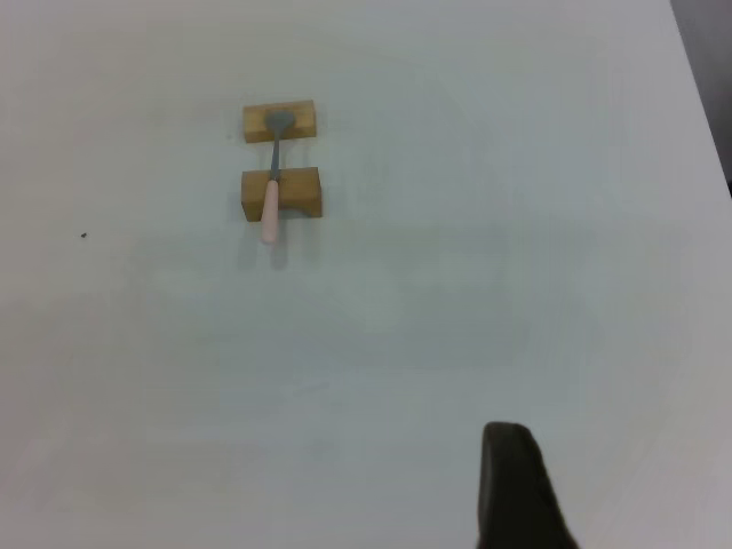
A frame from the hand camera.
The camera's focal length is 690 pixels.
1. Tell me: point (691, 520) or the pink spoon at (272, 170), which is nearer the camera?
point (691, 520)
2. Along the viewing direction, how far away is point (222, 375), in m? Just the number.
0.505
3. Let me know the depth of point (160, 291). (in m) Just the number.
0.540
4. Looking at this photo, what's the depth of point (671, 488), in m? Just the number.
0.460
5. How far is point (691, 520) to the pink spoon at (272, 170), in m? Just the number.
0.384
6. What is the depth value of point (90, 442), in m? Just the number.
0.484
7. Checking: how far is point (607, 426) from my camera right now, in m? Just the number.
0.480
8. the depth at point (710, 514), in m? Just the number.
0.452
